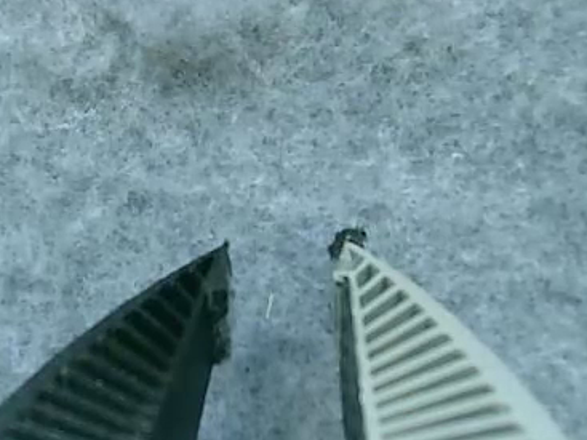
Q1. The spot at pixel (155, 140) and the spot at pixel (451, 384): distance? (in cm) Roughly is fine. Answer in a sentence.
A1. As the crow flies, the spot at pixel (155, 140) to the spot at pixel (451, 384) is 7 centimeters.

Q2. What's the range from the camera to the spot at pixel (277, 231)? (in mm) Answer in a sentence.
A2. The spot at pixel (277, 231) appears at a camera distance of 136 millimeters.

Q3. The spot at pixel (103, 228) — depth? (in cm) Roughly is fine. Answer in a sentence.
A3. Measured from the camera, the spot at pixel (103, 228) is 14 centimeters away.

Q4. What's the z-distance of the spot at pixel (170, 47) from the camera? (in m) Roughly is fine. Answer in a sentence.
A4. The camera is separated from the spot at pixel (170, 47) by 0.14 meters.

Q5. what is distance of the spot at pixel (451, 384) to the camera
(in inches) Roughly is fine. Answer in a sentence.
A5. From the viewpoint of this photo, the spot at pixel (451, 384) is 4 inches away.

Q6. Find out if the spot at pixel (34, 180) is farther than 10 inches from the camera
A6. No.

